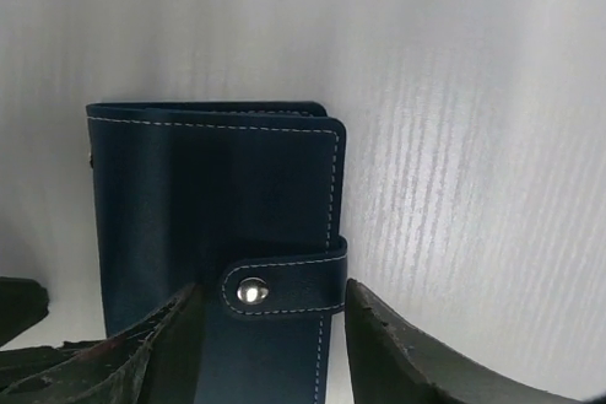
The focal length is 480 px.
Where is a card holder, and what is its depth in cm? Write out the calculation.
Location: (211, 205)
Edge pixels: (99, 265), (346, 265)
Size in pixels = 346 - 99 = 247 px
Actual size ~ 7.9 cm
Depth = focal length * actual size / size in pixels = 480 * 7.9 / 247 = 15.4 cm
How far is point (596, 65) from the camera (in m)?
0.148
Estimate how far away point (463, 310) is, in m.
0.172
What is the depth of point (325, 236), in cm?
15.0
